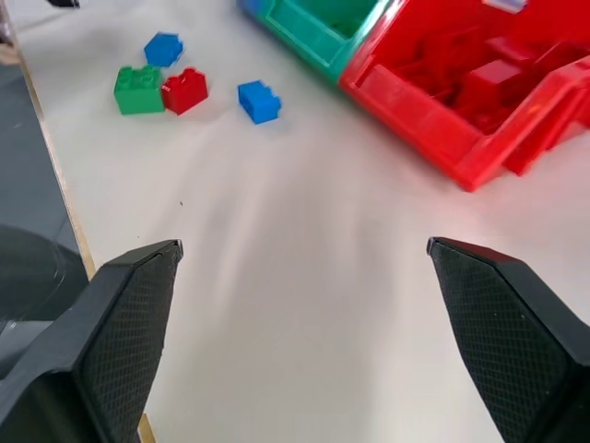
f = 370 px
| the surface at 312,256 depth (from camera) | 19.4 centimetres |
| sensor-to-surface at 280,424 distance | 14.2 centimetres |
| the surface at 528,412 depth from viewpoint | 6.3 centimetres |
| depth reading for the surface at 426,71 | 24.9 centimetres |
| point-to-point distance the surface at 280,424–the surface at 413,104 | 18.6 centimetres |
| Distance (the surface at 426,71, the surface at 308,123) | 8.8 centimetres |
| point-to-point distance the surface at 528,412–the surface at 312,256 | 13.5 centimetres |
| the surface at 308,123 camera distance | 26.5 centimetres |
